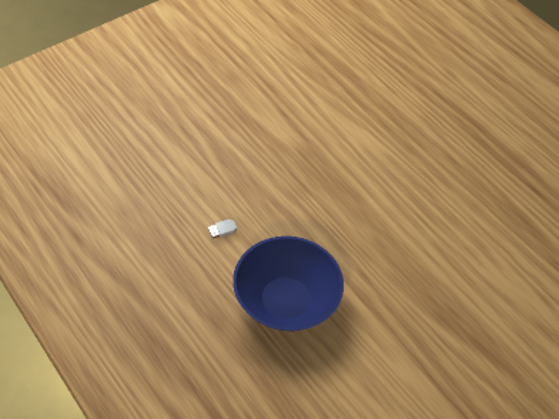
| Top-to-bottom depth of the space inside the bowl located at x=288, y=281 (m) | 0.041 |
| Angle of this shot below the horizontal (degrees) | 53 |
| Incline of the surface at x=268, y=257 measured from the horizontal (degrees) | 49 |
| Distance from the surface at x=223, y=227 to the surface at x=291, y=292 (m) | 0.138 |
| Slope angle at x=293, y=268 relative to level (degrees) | 43 |
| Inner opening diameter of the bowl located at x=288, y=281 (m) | 0.133 |
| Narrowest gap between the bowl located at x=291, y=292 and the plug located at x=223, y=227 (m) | 0.066 |
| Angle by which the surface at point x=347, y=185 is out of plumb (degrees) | 90 |
